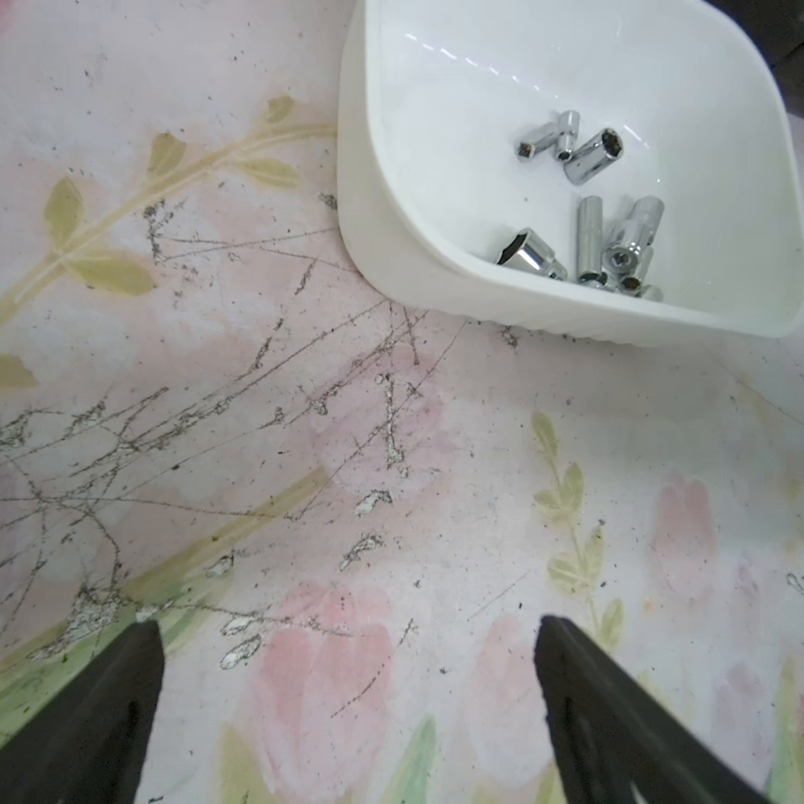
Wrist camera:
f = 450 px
For a straight-on approach to the stubby socket @ (528, 255), shift the end effector 8.9 cm right and 4.4 cm up.
